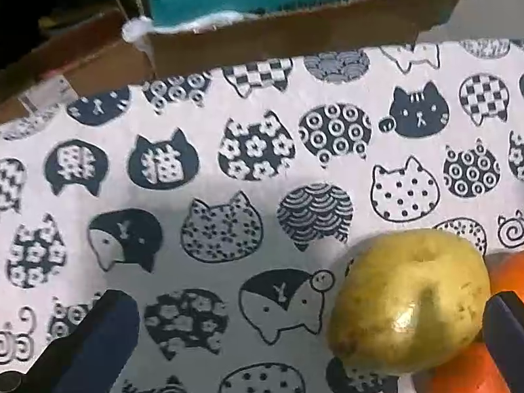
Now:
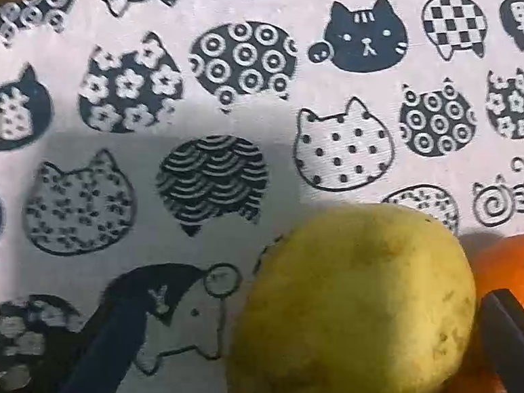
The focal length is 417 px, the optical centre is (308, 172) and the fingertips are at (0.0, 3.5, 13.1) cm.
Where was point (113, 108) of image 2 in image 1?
[244, 163]
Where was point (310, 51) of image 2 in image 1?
[380, 124]
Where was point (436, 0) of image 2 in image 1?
[470, 80]
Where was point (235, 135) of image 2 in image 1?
[330, 183]
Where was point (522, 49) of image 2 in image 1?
out of view
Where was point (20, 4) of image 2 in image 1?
[166, 83]
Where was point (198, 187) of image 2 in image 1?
[306, 218]
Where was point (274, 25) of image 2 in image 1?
[355, 106]
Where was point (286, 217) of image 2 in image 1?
[365, 239]
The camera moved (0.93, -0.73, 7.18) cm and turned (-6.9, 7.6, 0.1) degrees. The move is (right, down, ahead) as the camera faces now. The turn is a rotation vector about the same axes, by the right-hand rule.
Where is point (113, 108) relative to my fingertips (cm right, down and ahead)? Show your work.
Same point in image 1: (244, 163)
Lens distortion: too large to triangulate
Estimated depth: about 13.9 cm
Right of the camera: about -7.1 cm
Down from the camera: about -2.4 cm
From the fingertips = (right, down, depth) - fingertips = (-7.1, -2.4, 13.9) - (0.0, 3.5, 13.1) = (-7.1, -5.9, 0.8) cm
Between the fingers? no
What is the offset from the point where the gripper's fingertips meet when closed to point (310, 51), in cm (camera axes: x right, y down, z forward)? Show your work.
Same point in image 1: (380, 124)
Lens distortion: too large to triangulate
Estimated depth: about 16.4 cm
Right of the camera = (x - centre x) * depth / focal length = (310 - 308) * 16.4 / 417 = 0.1 cm
Down from the camera = (y - centre y) * depth / focal length = (51 - 172) * 16.4 / 417 = -4.8 cm
From the fingertips = (right, down, depth) - fingertips = (0.1, -4.8, 16.4) - (0.0, 3.5, 13.1) = (0.1, -8.3, 3.3) cm
Between the fingers? no
